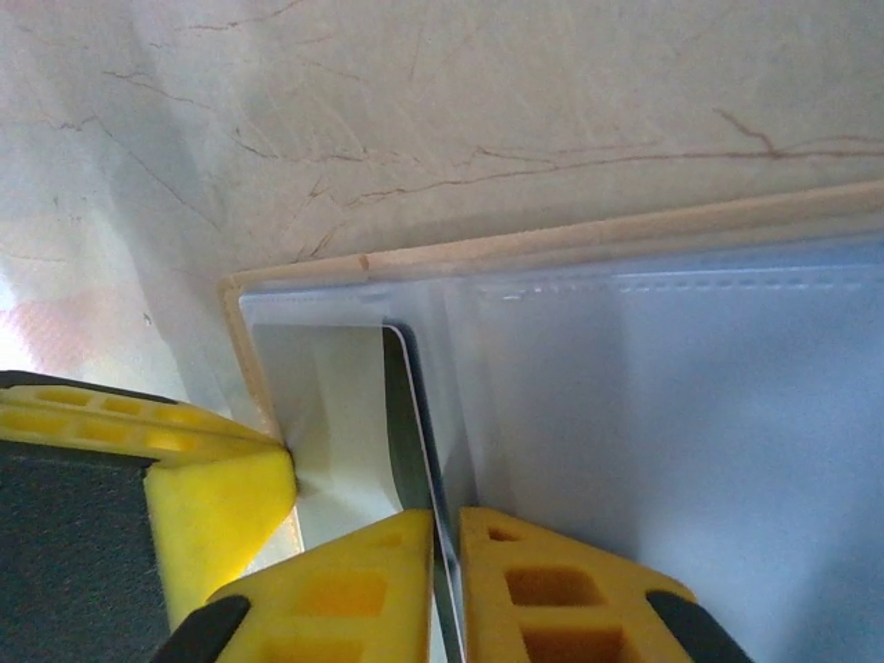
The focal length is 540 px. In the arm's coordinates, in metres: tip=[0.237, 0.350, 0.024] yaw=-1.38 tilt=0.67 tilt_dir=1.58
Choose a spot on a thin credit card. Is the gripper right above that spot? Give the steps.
Thin credit card: pixel (412, 415)
Going straight down, the gripper lands at: (474, 510)
Gap right in the image ≈ -0.014 m
Gap up in the image ≈ 0.015 m
Image right, in the arm's axes = (cos(yaw), sin(yaw)) = (cos(-1.38), sin(-1.38)) = (0.190, -0.982)
Image up, in the arm's axes = (-sin(yaw), cos(yaw)) = (0.982, 0.190)
Move = gap right × image right + gap up × image up = -0.014 × (0.190, -0.982) + 0.015 × (0.982, 0.190) = (0.012, 0.017) m
Goal = tip + move = (0.237, 0.350) + (0.012, 0.017) = (0.249, 0.367) m
Distance to move = √(0.012² + 0.017²) = 0.021 m
Lined up (within 0.02 m)? 0.021 ≥ 0.02, so no
